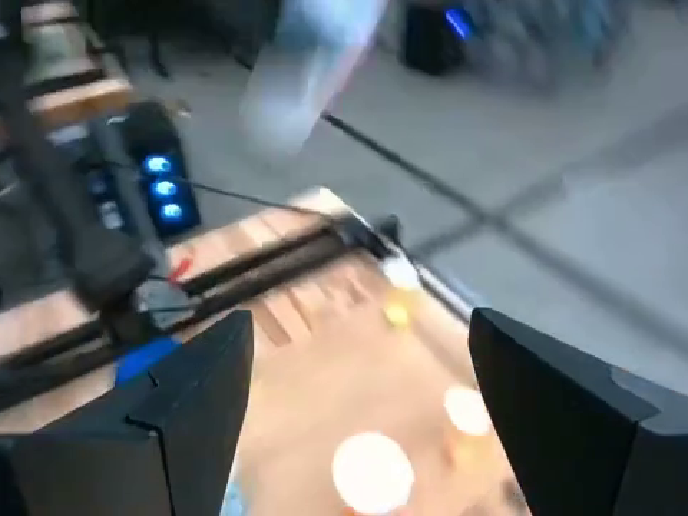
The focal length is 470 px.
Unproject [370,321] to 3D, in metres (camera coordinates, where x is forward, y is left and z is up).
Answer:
(0.441, -0.025, -0.060)

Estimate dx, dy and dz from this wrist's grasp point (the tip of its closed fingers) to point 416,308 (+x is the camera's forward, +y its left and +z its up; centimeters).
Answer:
(33.9, -6.2, -3.1)

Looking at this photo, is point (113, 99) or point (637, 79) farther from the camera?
point (637, 79)

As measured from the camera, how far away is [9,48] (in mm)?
409

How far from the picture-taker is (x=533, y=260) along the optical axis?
1.942m

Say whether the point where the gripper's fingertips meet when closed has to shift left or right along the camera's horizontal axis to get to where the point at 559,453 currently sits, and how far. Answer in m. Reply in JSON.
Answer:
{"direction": "right", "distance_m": 0.029}

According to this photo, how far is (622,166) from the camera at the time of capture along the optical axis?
2423 mm

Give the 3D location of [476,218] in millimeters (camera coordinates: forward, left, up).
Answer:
(2167, -609, 183)

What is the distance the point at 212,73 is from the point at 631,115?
116.94 inches

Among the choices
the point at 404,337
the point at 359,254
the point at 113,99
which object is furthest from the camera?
the point at 113,99

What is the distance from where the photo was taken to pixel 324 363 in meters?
0.406

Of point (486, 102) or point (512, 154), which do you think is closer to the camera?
point (512, 154)

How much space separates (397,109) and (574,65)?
1273mm

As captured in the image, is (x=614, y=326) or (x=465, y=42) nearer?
(x=614, y=326)

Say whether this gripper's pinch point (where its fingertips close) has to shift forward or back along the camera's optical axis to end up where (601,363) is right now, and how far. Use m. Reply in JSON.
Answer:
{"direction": "back", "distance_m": 0.030}

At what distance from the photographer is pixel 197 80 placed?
3.630 metres

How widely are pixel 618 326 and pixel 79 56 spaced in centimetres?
205.2

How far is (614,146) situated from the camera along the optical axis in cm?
258.3

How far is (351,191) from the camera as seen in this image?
2380 mm

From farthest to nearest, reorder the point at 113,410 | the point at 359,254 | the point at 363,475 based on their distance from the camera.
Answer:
the point at 359,254, the point at 363,475, the point at 113,410

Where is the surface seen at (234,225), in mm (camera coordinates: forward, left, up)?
(797, 190, 56)

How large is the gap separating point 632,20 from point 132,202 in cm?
447.3

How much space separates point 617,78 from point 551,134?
40.37 inches

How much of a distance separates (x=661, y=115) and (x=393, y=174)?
171.6 centimetres

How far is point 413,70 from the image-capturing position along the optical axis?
3554 mm

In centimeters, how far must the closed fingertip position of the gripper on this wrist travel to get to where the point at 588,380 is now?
4.9

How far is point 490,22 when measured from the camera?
11.146 feet
